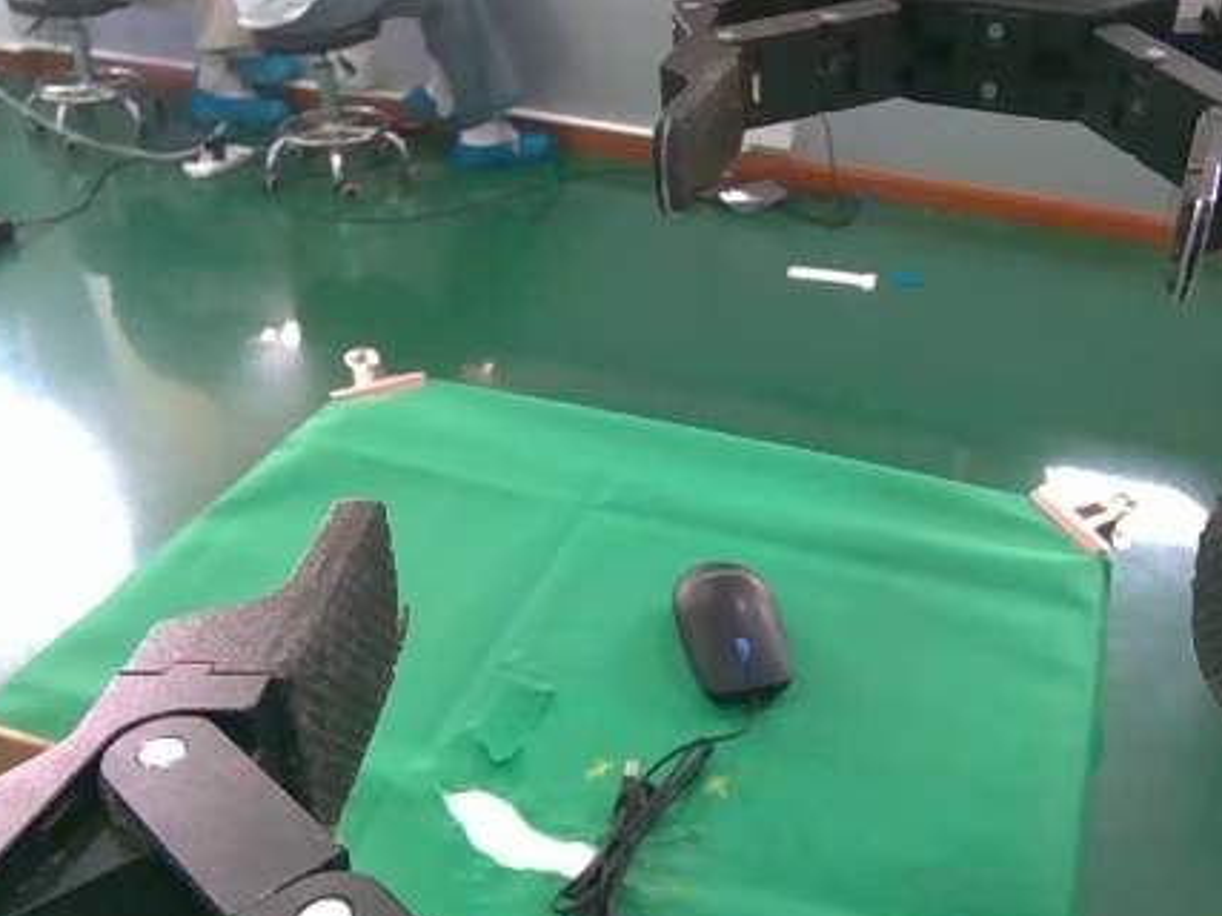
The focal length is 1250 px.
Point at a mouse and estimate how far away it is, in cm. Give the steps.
Location: (731, 631)
Opposite edges: (685, 647), (781, 618)
Apparent size = sqrt((781 - 685)^2 + (647 - 618)^2) = 100 px
Actual size ≈ 5.8 cm
Depth = focal length * actual size / apparent size = 1250 * 5.8 / 100 = 72.5 cm
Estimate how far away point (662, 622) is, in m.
0.759
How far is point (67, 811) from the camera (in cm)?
10.3
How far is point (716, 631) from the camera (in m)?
0.720
